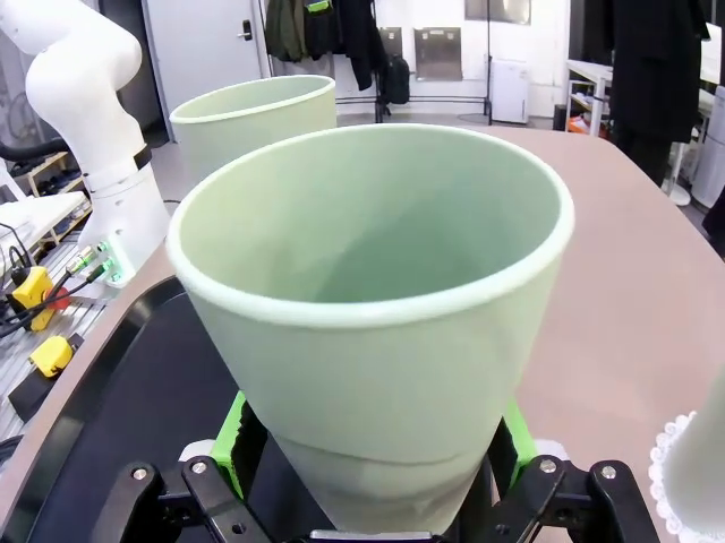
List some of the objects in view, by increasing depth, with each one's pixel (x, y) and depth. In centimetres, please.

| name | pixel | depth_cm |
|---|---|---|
| white lace doily | [674, 430] | 18.4 |
| black tray | [159, 385] | 24.6 |
| yellow connector | [56, 353] | 43.1 |
| yellow connector | [32, 292] | 49.0 |
| black coat | [656, 44] | 117.8 |
| black coat | [350, 29] | 298.6 |
| dark green jacket | [284, 37] | 303.7 |
| white cabinet | [510, 79] | 319.4 |
| metal wall panel | [391, 37] | 322.7 |
| black backpack | [395, 76] | 325.5 |
| white door | [198, 48] | 327.4 |
| metal wall panel | [438, 57] | 330.4 |

